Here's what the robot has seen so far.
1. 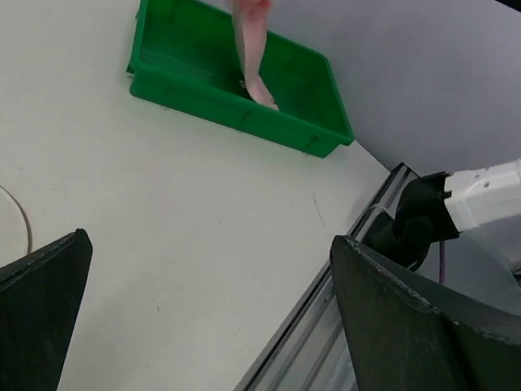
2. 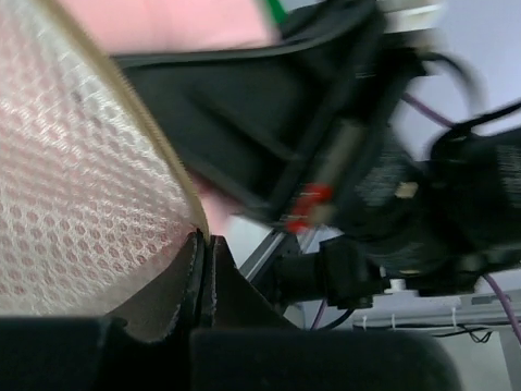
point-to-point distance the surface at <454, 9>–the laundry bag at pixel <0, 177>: 72.5cm
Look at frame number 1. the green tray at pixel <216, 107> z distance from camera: 61.8cm
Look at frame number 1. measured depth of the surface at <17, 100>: 48.6cm
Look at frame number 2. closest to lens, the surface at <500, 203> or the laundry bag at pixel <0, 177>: the laundry bag at pixel <0, 177>
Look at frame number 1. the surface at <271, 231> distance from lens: 57.4cm
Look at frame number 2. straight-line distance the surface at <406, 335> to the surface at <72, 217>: 11.5cm
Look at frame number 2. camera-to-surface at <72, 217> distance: 12.5cm
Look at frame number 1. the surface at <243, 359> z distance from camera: 44.4cm
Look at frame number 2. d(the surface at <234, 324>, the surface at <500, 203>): 16.3cm
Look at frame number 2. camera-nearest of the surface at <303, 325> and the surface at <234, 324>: the surface at <234, 324>
